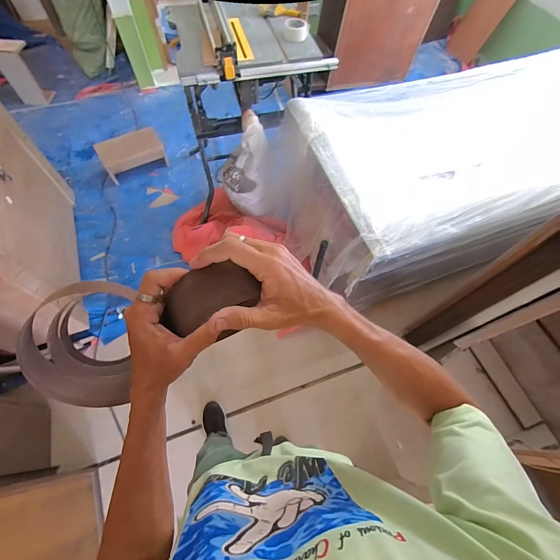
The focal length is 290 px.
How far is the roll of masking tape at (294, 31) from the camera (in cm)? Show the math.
Edge pixels: (283, 30), (308, 30)
Actual size ≈ 10.9 cm
Size in the image = 308 - 283 = 25 px
Distance from the camera = focal length · actual size / size in the image = 290 · 10.9 / 25 = 126.4 cm
